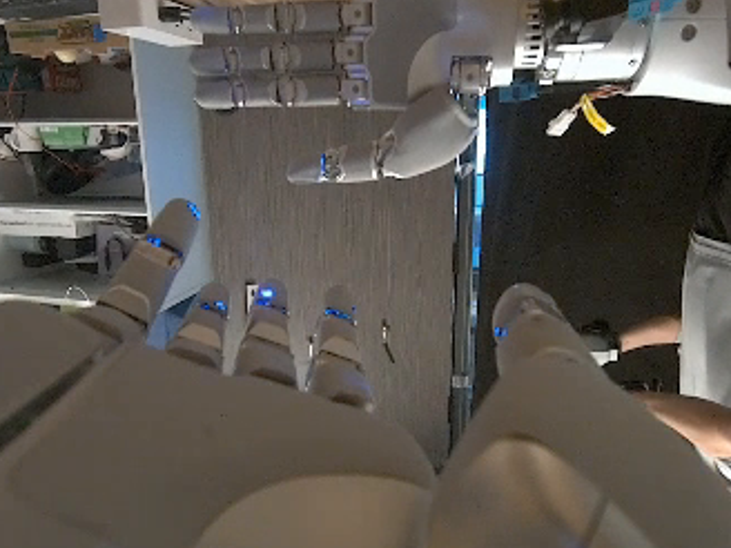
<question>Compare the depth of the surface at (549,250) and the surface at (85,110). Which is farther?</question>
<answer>The surface at (85,110).</answer>
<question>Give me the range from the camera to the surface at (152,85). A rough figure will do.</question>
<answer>1.4 meters.</answer>
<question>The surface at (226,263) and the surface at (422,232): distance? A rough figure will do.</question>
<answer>0.6 meters.</answer>
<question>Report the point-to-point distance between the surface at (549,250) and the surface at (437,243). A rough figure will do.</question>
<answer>0.3 meters.</answer>
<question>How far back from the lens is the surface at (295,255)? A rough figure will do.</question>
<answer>1.4 meters.</answer>
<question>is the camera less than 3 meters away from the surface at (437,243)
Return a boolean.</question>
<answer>True</answer>
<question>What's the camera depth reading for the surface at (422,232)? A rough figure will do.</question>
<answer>1.4 meters.</answer>
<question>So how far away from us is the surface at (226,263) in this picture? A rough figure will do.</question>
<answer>1.4 meters.</answer>
